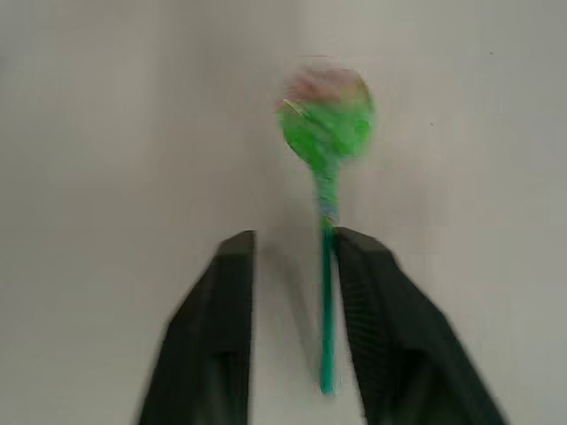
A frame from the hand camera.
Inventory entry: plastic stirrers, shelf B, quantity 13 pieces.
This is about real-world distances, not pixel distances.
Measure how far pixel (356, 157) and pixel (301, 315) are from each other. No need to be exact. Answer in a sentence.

The real-world distance between pixel (356, 157) and pixel (301, 315) is approximately 0.05 meters.

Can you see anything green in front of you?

Yes, there is something green in view.

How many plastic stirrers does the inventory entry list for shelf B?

The entry lists 13 pieces.

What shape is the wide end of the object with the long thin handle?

The wide end is round.

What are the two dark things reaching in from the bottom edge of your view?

They are the fingers of your gripper.

